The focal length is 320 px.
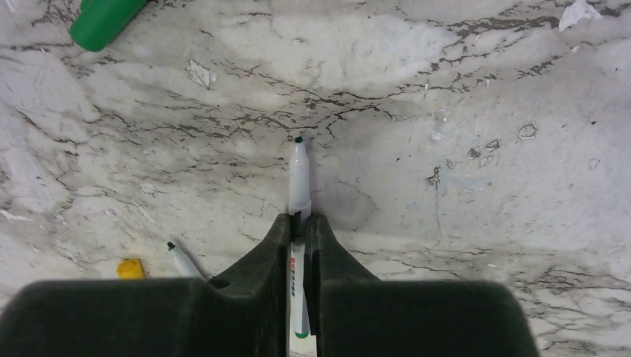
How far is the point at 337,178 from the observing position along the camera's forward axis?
13.7 cm

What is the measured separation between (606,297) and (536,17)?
13.8cm

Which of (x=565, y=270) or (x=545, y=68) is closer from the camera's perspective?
(x=545, y=68)

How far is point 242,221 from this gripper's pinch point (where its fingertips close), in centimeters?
3.2

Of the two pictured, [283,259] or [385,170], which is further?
[385,170]

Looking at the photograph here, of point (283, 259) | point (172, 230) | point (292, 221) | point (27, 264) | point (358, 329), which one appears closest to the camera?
point (358, 329)

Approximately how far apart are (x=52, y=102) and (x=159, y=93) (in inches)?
2.05

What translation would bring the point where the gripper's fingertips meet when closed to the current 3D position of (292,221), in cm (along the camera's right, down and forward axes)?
(-0.4, -0.1, -1.5)

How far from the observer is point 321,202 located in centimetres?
14.6

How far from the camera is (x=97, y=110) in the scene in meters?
0.136

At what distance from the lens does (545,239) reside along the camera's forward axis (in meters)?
0.139

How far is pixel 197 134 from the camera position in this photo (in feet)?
0.445

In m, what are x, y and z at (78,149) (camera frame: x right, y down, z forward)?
(-0.112, -0.014, 0.149)

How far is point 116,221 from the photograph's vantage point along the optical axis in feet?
0.567

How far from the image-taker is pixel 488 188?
5.08 inches

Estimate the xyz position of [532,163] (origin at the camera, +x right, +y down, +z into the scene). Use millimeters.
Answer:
(81, -7, 121)

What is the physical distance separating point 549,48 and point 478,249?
0.285ft

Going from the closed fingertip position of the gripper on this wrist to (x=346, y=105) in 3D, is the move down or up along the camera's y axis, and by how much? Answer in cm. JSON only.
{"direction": "up", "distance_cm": 4.6}

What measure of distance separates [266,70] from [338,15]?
0.103ft

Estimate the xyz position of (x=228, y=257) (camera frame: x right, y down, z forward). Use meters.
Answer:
(-0.049, 0.042, 0.176)

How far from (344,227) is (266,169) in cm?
4.5

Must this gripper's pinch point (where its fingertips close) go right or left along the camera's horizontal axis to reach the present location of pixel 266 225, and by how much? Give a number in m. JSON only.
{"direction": "left", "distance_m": 0.018}

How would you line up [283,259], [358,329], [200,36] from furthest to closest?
1. [200,36]
2. [283,259]
3. [358,329]

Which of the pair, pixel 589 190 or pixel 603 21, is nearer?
pixel 603 21

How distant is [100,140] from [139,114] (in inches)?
1.10

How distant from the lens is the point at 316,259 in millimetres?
92

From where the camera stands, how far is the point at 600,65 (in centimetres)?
10.0
